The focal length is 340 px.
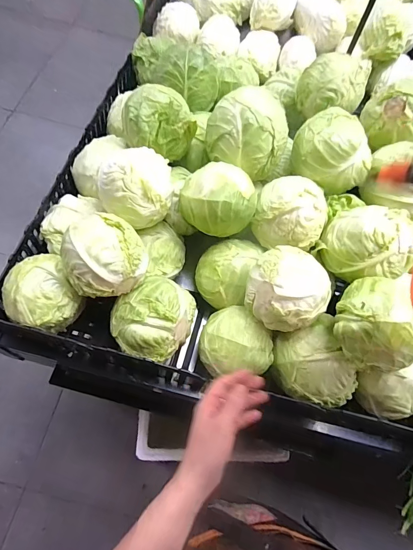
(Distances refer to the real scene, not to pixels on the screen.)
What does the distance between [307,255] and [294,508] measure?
119.3 centimetres

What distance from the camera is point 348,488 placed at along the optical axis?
130.1cm

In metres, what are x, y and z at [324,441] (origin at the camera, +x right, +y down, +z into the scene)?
(0.475, 0.671, 1.362)

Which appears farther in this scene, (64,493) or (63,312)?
(64,493)

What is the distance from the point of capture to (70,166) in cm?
66.2

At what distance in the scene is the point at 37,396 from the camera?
1.313 meters

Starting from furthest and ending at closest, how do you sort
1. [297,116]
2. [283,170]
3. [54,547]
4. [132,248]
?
[54,547], [297,116], [283,170], [132,248]

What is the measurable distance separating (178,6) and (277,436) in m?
1.527

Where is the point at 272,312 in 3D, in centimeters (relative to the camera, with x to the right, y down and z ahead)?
(9.6, 5.5, 49.3)

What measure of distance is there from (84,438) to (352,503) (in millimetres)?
1050

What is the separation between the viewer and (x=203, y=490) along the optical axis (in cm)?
37.2

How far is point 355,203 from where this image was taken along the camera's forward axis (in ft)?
1.935

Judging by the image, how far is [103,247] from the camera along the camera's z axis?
1.538 feet

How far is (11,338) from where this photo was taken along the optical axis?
595 millimetres

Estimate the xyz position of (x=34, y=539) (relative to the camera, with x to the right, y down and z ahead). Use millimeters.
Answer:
(-589, 905, 1154)

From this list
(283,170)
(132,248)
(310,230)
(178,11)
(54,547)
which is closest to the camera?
(132,248)

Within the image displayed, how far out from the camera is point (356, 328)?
459 mm

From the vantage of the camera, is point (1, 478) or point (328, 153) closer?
point (328, 153)

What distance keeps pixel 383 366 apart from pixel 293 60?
0.786m

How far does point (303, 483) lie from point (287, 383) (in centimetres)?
103.4

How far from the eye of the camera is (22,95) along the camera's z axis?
6.099 feet

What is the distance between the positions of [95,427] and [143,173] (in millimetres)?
1117

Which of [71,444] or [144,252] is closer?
[144,252]
